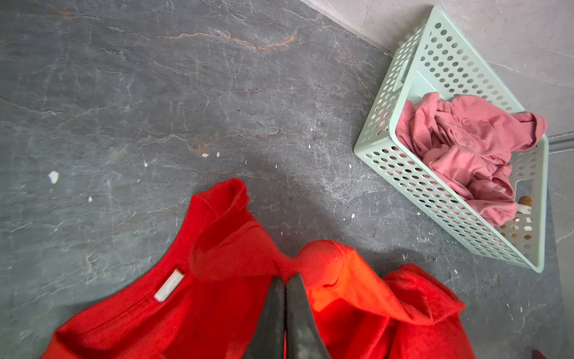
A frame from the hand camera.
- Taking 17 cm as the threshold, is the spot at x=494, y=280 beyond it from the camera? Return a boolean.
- True
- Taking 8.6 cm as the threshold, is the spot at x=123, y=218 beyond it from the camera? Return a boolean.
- True
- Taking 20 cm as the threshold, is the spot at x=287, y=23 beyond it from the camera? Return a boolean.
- True
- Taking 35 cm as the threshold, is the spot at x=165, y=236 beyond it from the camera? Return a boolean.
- False
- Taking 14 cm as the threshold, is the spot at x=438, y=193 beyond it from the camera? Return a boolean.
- True
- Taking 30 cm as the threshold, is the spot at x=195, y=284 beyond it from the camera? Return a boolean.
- False
